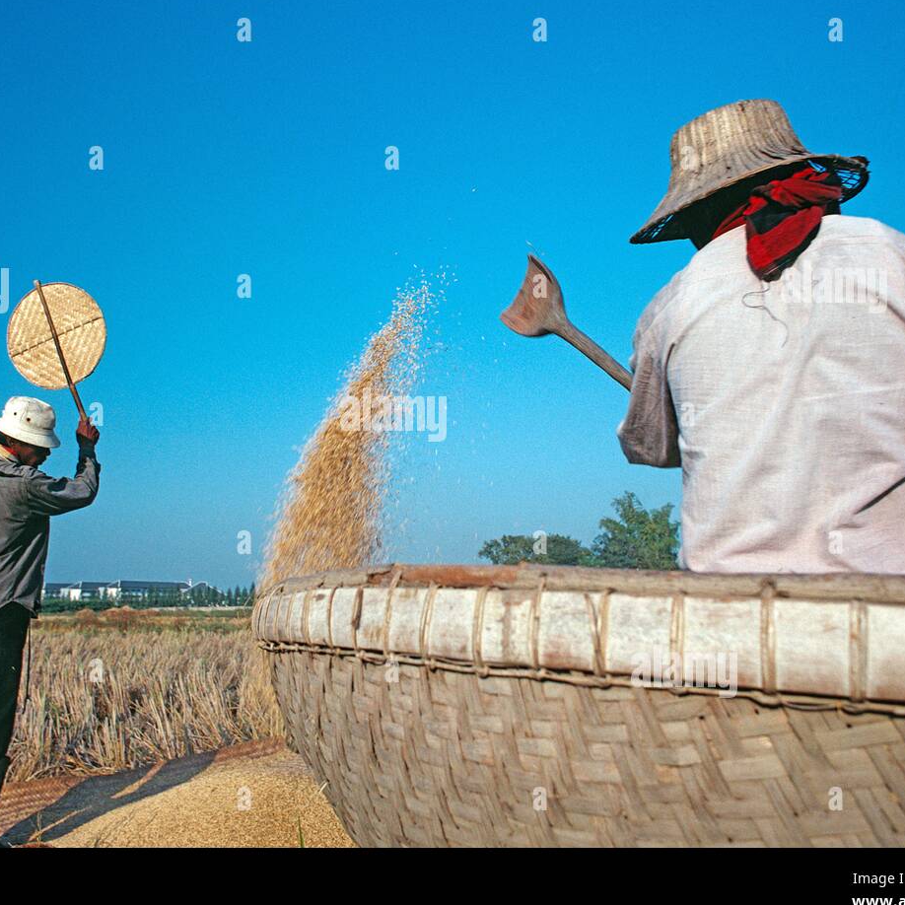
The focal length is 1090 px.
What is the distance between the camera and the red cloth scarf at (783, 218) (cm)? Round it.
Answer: about 214 centimeters
